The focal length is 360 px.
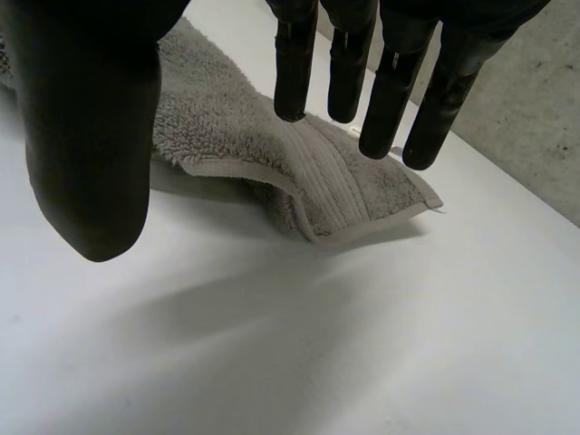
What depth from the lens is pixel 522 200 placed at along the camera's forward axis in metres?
0.519

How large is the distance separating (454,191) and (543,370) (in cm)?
23.5

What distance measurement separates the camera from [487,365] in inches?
8.77

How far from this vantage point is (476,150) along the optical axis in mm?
616

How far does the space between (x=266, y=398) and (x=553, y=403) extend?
195 mm

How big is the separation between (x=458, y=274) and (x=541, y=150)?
404mm

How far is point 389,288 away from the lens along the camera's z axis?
0.239 m

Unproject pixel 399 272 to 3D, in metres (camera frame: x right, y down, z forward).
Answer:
(0.081, 0.042, 0.258)

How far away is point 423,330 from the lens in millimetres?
223

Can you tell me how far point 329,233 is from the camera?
25.2 cm

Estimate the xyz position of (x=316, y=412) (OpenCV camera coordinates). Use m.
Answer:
(0.013, 0.087, 0.155)

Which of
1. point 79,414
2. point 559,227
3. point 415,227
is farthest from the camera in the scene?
point 559,227

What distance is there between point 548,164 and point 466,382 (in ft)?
1.635

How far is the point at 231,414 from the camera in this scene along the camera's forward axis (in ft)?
0.455

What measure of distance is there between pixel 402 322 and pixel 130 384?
0.158 m

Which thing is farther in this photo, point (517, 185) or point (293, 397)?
point (517, 185)

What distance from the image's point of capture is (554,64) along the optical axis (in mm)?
532

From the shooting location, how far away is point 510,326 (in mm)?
266

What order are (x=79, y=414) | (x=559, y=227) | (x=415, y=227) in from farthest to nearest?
(x=559, y=227) → (x=415, y=227) → (x=79, y=414)

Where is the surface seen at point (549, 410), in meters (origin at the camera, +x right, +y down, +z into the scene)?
(0.161, 0.121, 0.217)

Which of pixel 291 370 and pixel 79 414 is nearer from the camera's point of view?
pixel 79 414

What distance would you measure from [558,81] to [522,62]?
60 millimetres

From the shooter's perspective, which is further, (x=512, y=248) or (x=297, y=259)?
(x=512, y=248)
